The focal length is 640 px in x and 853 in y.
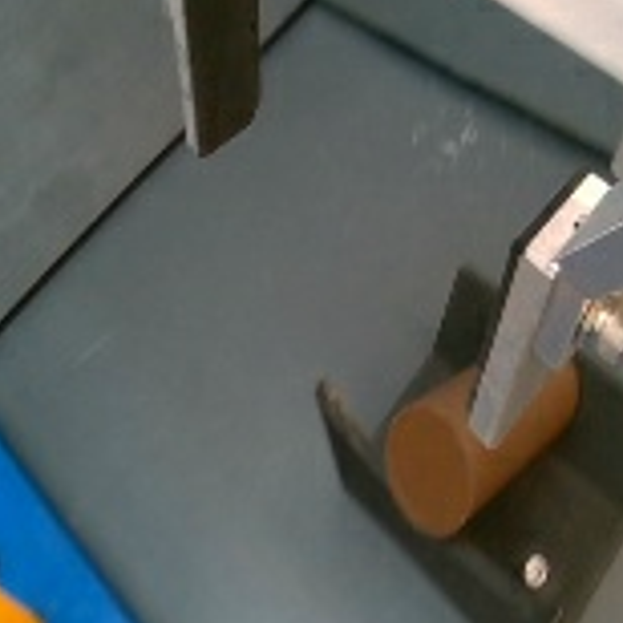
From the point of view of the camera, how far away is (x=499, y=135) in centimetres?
43.1

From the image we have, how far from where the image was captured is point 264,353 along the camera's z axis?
389 mm

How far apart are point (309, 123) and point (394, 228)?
106mm

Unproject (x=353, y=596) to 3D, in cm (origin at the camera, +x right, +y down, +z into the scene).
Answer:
(2.1, 10.6, 30.8)

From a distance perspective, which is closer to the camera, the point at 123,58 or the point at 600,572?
the point at 600,572

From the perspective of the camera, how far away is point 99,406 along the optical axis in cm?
39.7

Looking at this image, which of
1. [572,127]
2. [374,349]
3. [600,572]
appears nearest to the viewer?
[600,572]

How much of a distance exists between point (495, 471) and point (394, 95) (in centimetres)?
28.2

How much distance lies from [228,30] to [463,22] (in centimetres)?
35.4

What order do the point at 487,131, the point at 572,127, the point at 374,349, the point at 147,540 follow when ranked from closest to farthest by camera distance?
1. the point at 147,540
2. the point at 374,349
3. the point at 572,127
4. the point at 487,131

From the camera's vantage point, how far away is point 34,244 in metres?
0.450

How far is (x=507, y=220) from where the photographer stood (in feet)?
1.302

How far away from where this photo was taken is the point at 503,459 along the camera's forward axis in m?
0.248

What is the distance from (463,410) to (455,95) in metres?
0.264

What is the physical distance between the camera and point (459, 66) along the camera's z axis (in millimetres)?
456

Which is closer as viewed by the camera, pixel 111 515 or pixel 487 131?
pixel 111 515

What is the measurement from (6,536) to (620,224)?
30.6cm

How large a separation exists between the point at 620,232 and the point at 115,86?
0.439 meters

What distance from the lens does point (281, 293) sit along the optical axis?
40.8cm

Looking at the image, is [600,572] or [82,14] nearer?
[600,572]

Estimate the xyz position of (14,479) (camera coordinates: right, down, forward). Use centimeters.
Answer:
(-15.4, 6.5, 32.2)

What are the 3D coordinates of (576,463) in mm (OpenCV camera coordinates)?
(130, 56, 307)

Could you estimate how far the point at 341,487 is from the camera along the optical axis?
1.103ft
